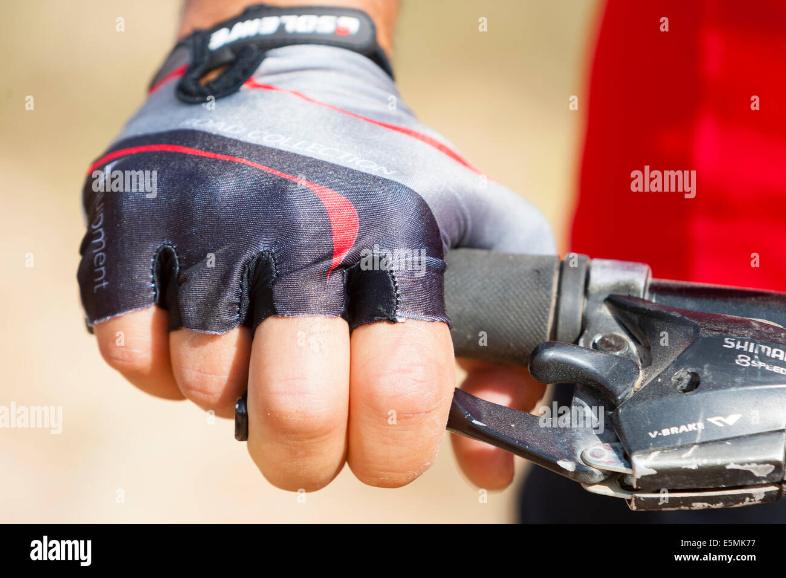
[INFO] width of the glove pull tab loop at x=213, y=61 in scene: 0.6 in
